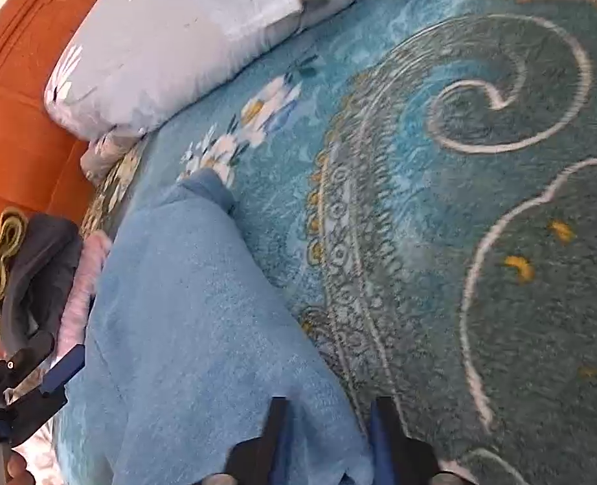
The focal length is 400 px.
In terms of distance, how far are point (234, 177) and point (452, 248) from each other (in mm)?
219

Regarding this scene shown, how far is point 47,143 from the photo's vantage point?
3.104 feet

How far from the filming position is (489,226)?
0.129 meters

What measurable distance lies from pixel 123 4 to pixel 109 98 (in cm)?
34.8

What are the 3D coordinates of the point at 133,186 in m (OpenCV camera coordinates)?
(-0.290, -0.107, 0.656)

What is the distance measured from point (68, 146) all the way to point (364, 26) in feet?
3.343

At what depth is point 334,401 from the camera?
123mm

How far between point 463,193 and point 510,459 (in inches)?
3.81

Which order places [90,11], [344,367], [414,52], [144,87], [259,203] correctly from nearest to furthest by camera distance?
[344,367]
[414,52]
[259,203]
[144,87]
[90,11]

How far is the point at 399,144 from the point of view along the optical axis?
18.2cm

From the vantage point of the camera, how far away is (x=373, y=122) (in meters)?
0.204

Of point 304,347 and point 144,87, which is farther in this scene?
point 144,87

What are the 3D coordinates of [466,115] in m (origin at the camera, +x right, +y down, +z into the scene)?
(0.071, -0.058, 0.156)

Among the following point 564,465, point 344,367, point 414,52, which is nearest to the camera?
point 564,465

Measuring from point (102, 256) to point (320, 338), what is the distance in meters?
0.534

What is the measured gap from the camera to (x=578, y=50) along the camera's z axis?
12.1cm

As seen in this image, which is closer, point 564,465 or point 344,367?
point 564,465

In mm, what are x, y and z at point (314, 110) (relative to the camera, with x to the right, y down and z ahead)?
(10, -90, 259)

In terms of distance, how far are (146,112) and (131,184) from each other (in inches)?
5.79

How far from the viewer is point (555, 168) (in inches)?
4.56

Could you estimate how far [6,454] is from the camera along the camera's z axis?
0.735 feet

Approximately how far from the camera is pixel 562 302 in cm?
9.8
